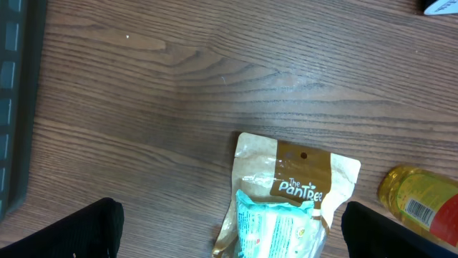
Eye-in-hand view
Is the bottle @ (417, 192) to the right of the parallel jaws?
Yes

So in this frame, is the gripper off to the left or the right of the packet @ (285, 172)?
Left

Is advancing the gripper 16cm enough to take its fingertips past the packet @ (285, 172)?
Yes

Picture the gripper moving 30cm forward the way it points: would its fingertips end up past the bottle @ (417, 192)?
Yes

